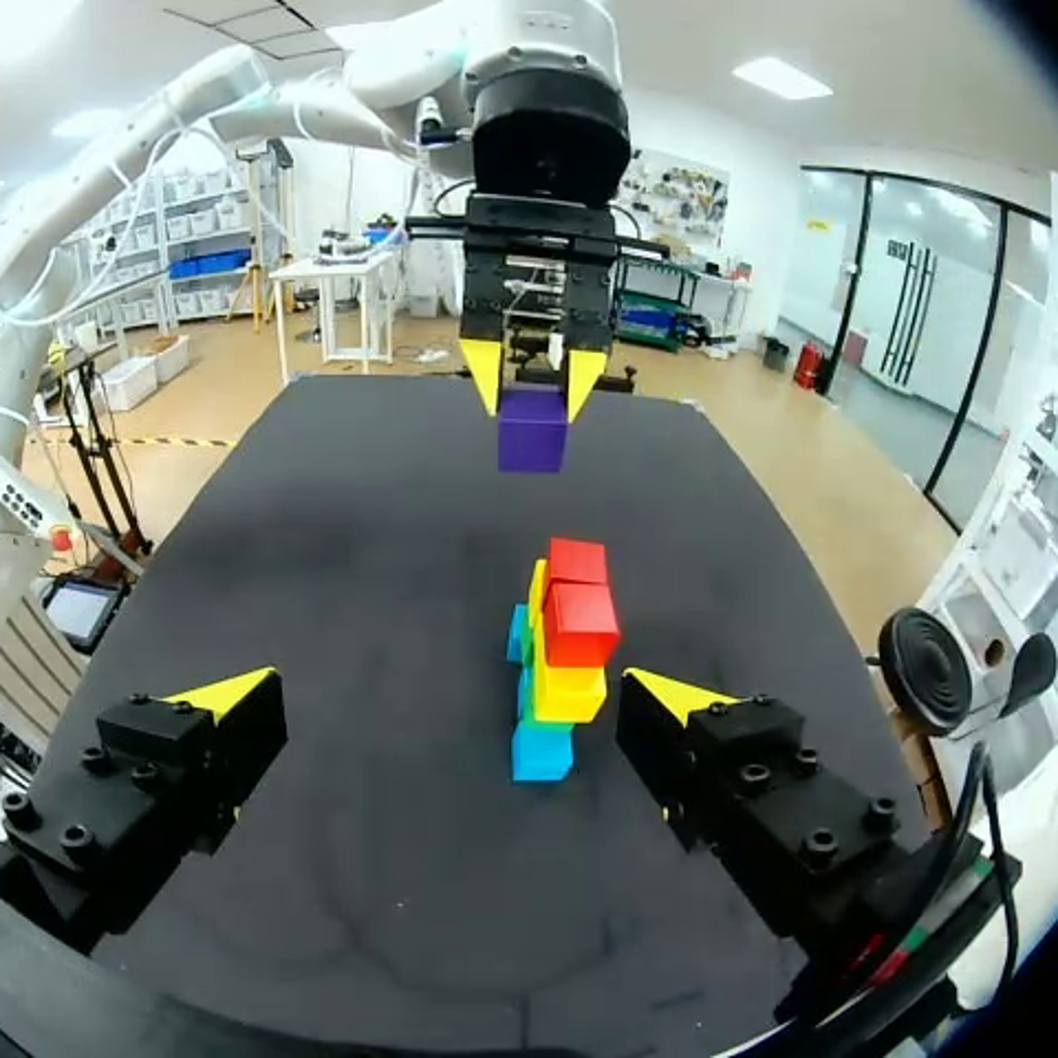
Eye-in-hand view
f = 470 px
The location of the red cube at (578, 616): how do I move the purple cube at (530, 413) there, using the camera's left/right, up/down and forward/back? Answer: 2.2 cm to the right, 9.3 cm down, 0.2 cm back
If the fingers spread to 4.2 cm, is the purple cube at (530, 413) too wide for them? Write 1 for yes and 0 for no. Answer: 0
